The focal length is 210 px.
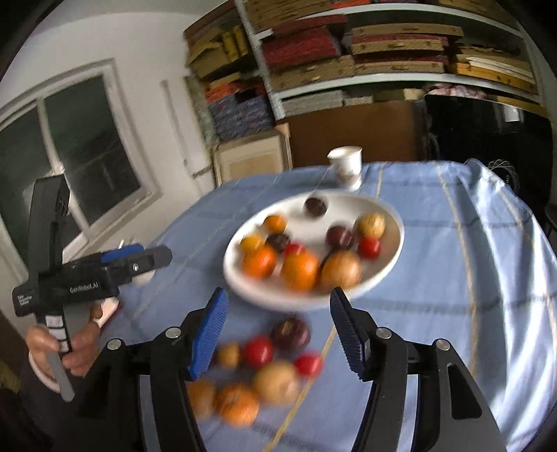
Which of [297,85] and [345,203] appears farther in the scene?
[297,85]

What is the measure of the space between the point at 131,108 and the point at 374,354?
1648 millimetres

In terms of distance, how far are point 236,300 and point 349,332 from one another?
0.709 ft

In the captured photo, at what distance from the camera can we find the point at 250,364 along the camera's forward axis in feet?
0.58

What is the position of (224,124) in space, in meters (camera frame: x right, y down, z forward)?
(-0.451, -0.913, 1.525)

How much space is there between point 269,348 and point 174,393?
15.4cm

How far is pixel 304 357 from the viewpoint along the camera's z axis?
0.540ft

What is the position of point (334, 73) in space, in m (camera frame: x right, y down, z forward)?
(0.310, -0.931, 0.926)

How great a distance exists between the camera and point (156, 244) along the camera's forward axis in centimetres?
48.9

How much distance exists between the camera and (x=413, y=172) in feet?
1.43

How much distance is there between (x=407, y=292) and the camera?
20.7 centimetres

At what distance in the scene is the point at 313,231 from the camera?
0.35 meters

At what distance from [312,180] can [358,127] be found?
79.6 centimetres

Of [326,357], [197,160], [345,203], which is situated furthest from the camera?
[197,160]

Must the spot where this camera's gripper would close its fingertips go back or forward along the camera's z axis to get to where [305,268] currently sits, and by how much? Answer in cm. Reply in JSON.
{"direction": "forward", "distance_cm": 9.3}

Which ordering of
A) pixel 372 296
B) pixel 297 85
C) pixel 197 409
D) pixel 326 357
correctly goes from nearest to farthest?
1. pixel 197 409
2. pixel 326 357
3. pixel 372 296
4. pixel 297 85

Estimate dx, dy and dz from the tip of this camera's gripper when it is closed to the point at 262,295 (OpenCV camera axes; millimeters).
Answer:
(-21, 30, 109)

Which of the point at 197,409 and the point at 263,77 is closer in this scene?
the point at 197,409

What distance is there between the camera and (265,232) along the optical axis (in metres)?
0.38

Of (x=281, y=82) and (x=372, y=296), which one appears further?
(x=281, y=82)

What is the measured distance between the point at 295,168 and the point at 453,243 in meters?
1.24

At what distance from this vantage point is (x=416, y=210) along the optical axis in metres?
0.32

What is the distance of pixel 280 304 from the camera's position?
20.6cm

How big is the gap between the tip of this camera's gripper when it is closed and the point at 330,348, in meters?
0.10

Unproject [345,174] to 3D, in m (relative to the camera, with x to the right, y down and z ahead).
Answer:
(0.141, -0.134, 0.432)

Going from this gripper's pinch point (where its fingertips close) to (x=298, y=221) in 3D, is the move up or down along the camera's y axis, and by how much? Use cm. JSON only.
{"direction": "up", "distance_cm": 6.5}

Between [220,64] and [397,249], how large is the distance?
1.73 metres
